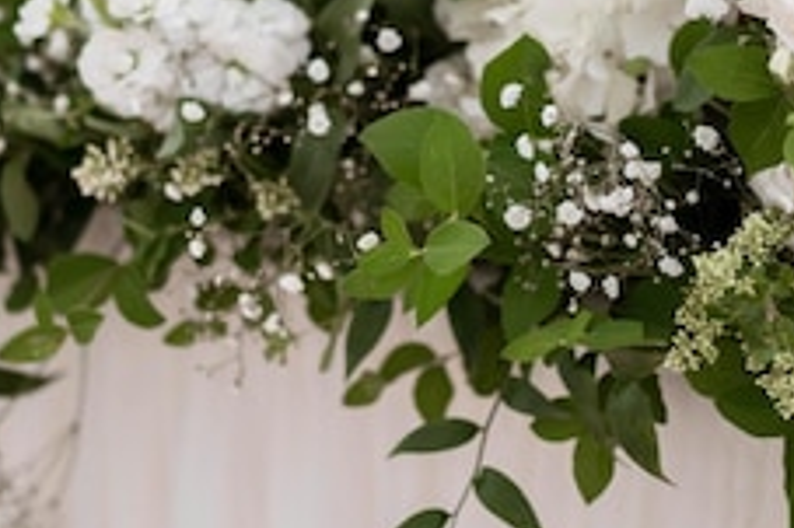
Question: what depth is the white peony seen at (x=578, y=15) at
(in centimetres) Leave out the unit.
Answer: 151.3

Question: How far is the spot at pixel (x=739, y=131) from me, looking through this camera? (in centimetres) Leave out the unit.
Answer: 144.2

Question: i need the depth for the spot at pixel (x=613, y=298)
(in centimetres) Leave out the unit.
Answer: 145.4

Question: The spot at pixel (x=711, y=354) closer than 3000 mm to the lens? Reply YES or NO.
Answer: YES.

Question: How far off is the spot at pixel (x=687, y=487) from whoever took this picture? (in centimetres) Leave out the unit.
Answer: 160.3

